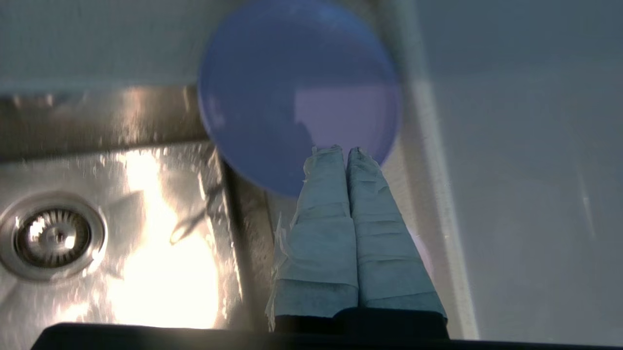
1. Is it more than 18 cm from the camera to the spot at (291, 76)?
yes
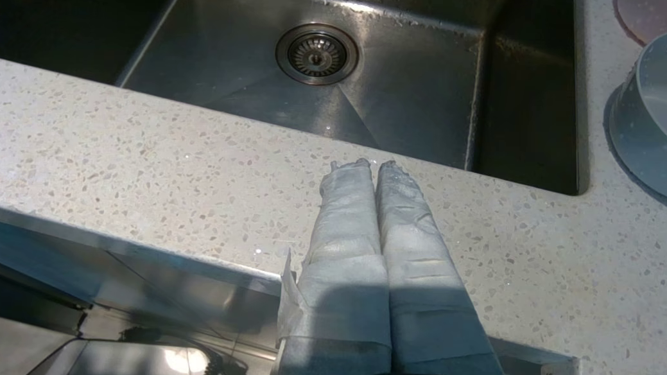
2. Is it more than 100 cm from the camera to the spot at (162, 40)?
no
